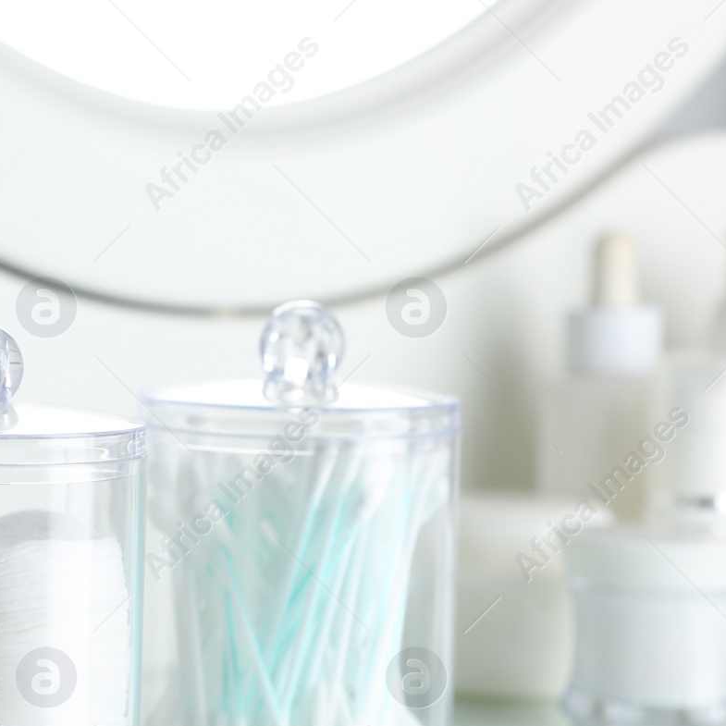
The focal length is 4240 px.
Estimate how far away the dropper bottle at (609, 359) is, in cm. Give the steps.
Endpoints: (620, 235), (589, 500)
Actual span ≈ 6.6 cm
Apparent span = √((620 - 589)² + (500 - 235)²) = 267 px
Distance = focal length · actual span / apparent span = 4240 · 6.6 / 267 = 104.8 cm
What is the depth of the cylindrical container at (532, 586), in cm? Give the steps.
Endpoints: (532, 493), (532, 701)
Actual span ≈ 4.9 cm
Apparent span = 701 - 493 = 208 px
Distance = focal length · actual span / apparent span = 4240 · 4.9 / 208 = 99.9 cm
